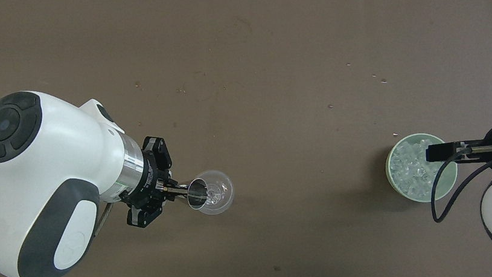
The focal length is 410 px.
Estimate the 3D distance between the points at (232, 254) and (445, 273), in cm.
43.3
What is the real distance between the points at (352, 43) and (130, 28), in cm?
47.6
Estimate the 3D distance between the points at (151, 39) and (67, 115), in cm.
55.4
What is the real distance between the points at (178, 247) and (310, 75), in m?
0.454
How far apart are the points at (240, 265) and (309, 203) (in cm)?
18.9
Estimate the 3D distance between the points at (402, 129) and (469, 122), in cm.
14.7
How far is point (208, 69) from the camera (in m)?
0.879
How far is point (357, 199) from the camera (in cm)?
84.6
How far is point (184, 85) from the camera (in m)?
0.878
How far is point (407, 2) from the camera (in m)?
0.891
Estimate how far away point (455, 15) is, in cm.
88.8
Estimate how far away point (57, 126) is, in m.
0.365
